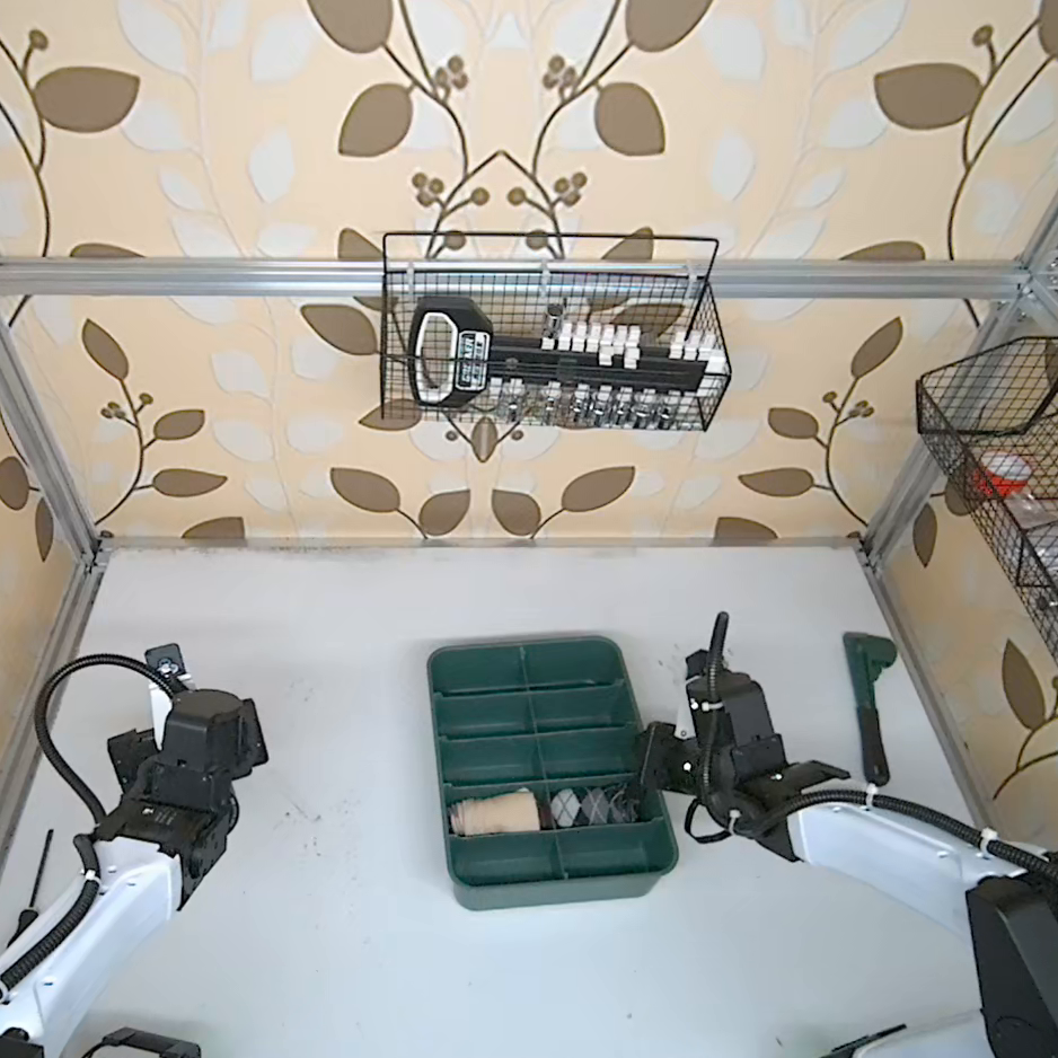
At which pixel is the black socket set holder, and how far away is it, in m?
(456, 353), 0.849 m
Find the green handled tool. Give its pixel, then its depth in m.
(865, 655), 1.081 m
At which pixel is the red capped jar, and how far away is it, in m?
(1003, 474), 0.820 m
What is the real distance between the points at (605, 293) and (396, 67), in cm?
31.1
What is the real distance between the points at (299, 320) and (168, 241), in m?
0.16
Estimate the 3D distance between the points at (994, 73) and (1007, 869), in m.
0.76
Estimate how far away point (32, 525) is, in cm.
114.5
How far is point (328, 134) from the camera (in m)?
0.84
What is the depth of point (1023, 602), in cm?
75.5
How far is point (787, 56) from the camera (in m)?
0.79
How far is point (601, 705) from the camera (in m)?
1.02
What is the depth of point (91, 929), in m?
0.51
